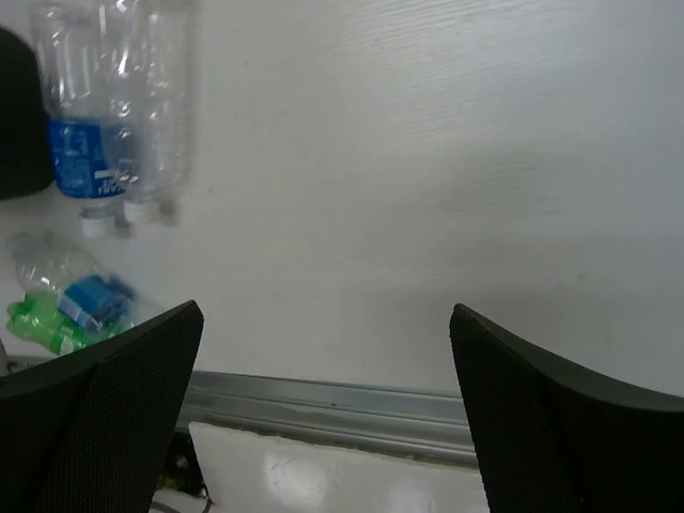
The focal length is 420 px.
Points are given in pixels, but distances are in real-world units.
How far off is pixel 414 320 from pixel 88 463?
30.7 cm

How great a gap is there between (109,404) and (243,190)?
320 mm

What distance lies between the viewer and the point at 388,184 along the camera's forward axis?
1.118 feet

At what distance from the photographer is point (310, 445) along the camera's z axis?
0.454m

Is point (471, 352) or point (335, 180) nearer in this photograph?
point (471, 352)

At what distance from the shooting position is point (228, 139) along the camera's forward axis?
0.382 m

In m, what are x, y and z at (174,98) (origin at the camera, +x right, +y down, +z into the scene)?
(-0.157, -0.154, 0.389)

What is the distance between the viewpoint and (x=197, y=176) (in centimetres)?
40.7

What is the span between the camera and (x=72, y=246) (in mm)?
504

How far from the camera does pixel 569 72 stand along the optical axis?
27.4 cm

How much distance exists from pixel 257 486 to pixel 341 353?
0.765 feet

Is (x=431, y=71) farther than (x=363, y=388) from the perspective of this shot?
No

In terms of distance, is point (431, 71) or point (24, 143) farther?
point (24, 143)

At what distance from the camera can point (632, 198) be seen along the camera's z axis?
0.282 meters

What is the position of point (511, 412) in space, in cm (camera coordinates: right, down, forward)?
(3.9, 3.4, 9.5)

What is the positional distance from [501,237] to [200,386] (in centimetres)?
38.4

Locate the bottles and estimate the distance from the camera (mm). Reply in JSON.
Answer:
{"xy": [80, 150], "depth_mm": 380}

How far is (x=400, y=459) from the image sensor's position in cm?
41.7
